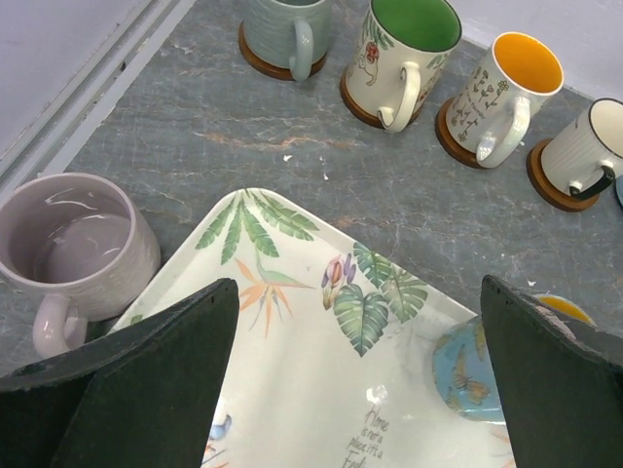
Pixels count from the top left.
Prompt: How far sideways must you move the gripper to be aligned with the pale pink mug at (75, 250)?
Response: 248 millimetres left

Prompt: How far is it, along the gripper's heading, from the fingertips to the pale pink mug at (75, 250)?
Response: 142 millimetres

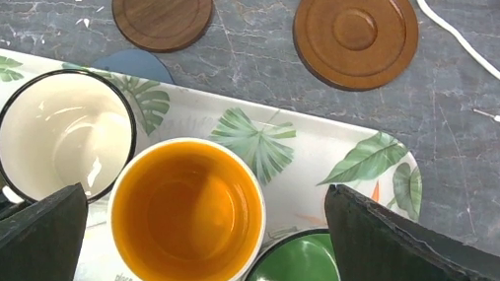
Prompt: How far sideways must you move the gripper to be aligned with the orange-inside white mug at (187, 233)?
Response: 15 millimetres left

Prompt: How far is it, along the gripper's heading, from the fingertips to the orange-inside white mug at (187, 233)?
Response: 80 millimetres

